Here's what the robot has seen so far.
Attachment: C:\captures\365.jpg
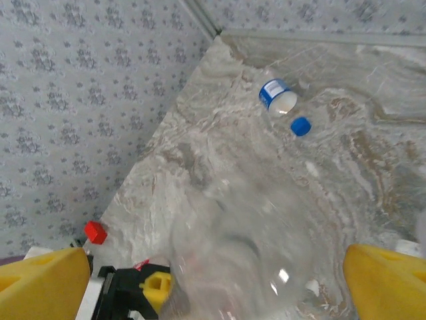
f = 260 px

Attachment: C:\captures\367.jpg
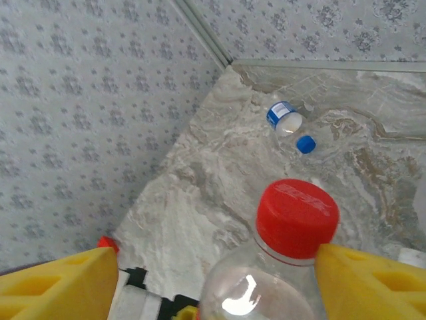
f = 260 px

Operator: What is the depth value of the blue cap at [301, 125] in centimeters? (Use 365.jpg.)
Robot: Approximately 43.5 cm.
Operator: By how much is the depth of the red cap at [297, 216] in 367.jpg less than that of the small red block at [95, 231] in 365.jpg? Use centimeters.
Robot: 54.9 cm.
